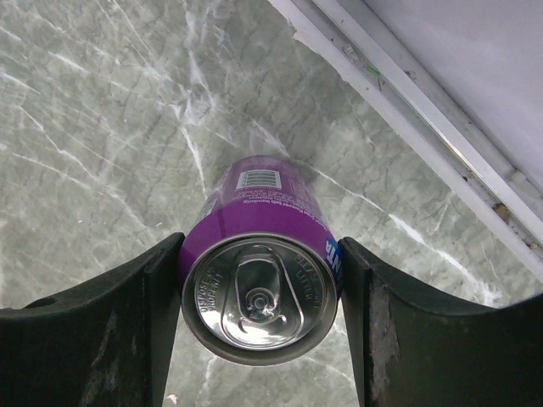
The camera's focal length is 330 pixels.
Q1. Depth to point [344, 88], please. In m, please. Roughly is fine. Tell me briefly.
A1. Point [344, 88] has a depth from the camera of 0.21 m.

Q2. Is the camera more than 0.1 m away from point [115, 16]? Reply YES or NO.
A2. YES

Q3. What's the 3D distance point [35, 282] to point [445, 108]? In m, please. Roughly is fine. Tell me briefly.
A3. The distance separating point [35, 282] and point [445, 108] is roughly 0.33 m.

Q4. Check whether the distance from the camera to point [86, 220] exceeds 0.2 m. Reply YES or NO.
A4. YES

